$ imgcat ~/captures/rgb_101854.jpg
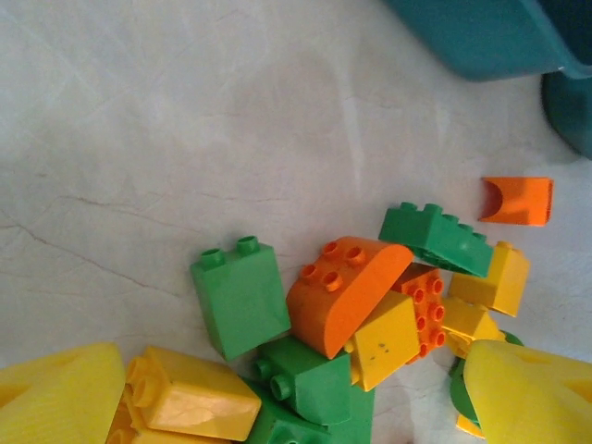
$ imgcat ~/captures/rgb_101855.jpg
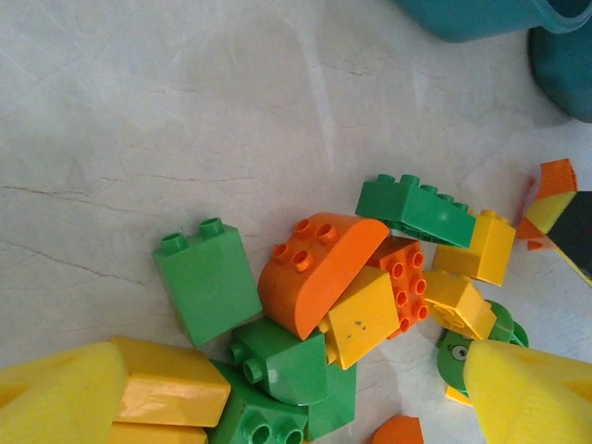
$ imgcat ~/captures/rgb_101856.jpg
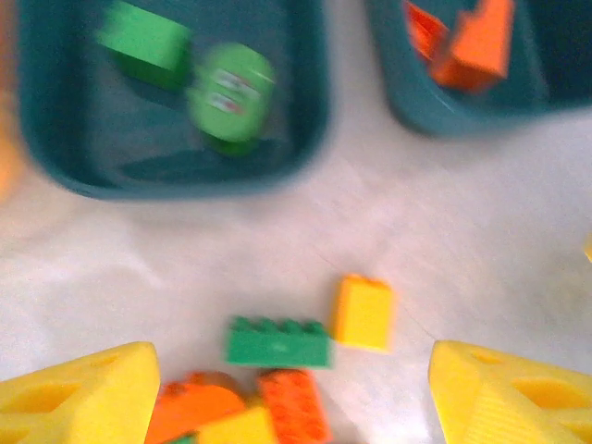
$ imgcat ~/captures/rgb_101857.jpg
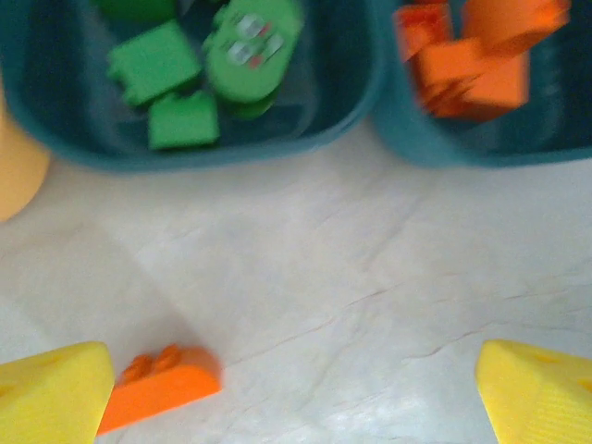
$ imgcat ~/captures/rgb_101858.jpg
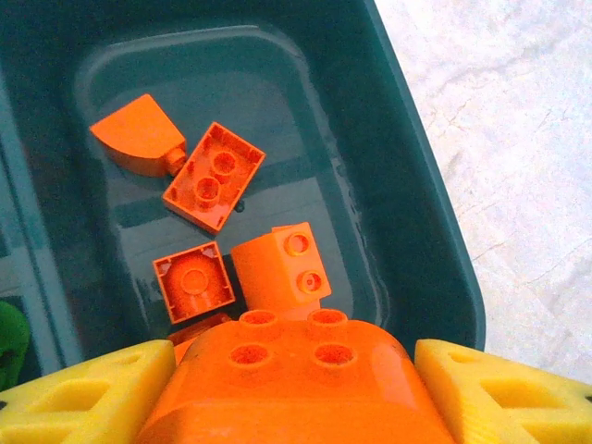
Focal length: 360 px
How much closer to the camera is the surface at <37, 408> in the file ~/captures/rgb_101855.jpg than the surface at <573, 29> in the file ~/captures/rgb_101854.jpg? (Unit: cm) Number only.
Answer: 14.7
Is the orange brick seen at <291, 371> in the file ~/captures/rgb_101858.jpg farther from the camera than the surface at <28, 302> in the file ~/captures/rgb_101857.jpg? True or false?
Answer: False.
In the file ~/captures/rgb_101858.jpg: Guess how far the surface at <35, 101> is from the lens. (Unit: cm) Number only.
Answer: 14.5
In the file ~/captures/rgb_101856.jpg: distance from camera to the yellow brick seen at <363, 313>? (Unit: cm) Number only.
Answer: 22.2
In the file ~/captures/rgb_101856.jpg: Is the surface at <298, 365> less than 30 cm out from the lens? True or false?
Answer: True.
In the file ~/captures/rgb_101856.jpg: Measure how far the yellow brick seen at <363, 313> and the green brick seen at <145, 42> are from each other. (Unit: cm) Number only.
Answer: 21.1
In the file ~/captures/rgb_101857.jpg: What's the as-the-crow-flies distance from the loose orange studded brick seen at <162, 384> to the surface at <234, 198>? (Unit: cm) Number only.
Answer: 10.5
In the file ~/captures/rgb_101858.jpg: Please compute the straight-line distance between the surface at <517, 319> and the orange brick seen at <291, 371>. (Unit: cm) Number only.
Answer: 24.0
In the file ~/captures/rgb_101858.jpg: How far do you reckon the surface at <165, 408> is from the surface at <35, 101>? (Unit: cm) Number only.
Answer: 14.2
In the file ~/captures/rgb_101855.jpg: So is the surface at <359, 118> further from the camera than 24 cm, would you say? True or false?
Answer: False.
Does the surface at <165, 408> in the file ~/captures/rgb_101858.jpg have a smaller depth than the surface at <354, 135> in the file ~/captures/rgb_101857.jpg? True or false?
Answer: True.
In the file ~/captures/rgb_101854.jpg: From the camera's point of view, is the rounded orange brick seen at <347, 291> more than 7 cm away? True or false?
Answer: True.
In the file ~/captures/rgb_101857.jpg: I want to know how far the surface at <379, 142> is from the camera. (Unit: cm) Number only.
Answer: 23.1
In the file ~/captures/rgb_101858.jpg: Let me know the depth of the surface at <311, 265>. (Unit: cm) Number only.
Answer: 14.9
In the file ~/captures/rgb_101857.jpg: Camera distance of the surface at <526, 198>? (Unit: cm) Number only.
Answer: 24.7
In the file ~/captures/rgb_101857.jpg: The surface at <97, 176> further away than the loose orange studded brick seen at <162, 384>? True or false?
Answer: True.
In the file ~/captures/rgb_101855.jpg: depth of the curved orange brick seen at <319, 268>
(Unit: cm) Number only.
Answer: 14.7
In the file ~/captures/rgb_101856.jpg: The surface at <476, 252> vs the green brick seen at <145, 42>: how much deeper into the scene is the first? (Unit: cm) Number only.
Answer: 5.4
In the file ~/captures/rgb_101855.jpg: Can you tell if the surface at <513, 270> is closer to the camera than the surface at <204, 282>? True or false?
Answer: False.
